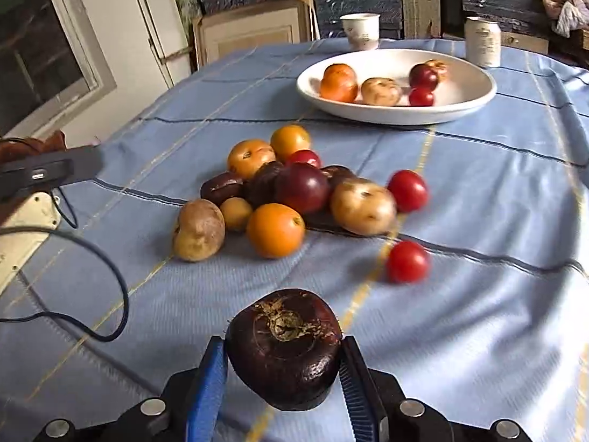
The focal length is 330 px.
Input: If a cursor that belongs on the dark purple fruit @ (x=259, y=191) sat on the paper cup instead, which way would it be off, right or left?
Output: right
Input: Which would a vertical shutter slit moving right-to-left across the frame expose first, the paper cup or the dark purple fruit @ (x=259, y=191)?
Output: the paper cup
